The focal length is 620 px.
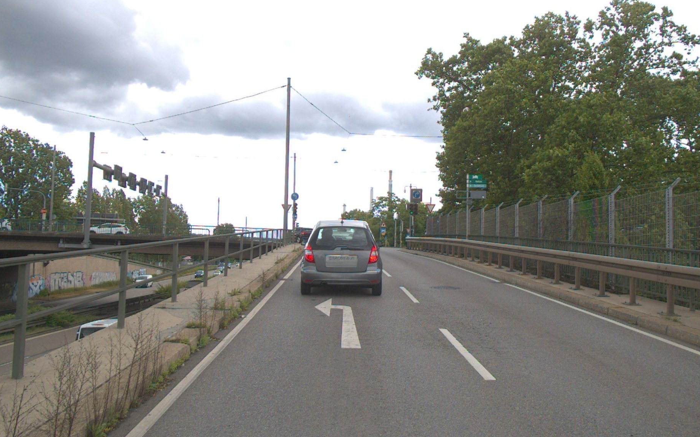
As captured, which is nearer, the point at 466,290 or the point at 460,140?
the point at 466,290

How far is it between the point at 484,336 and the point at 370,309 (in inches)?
109

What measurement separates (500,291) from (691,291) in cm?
450

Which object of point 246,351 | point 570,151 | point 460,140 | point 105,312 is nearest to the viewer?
point 246,351

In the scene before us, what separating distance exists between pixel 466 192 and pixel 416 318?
83.7ft

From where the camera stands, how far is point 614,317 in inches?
411

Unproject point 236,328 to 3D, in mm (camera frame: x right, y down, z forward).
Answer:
(-1626, 1500, 8833)

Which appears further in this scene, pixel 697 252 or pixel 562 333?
pixel 697 252

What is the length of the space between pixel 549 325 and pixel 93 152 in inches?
1851

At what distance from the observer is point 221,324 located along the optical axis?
8.78 metres

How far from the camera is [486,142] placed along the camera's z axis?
3211 cm

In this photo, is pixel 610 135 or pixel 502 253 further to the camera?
pixel 610 135

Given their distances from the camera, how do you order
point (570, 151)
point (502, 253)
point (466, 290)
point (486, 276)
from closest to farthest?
1. point (466, 290)
2. point (486, 276)
3. point (502, 253)
4. point (570, 151)

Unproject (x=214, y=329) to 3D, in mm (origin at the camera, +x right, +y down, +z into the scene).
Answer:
(-1786, 1397, 8160)

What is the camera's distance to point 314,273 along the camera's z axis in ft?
40.8

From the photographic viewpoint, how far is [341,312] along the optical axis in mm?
10581

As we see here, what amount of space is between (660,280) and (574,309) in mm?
1672

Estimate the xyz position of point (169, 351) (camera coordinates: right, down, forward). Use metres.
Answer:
(-1.93, 1.36, 6.63)

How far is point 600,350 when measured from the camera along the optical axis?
301 inches

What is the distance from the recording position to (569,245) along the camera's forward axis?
647 inches

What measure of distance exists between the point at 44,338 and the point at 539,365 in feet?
123

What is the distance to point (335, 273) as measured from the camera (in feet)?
41.0

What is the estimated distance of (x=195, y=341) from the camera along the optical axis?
7.30m
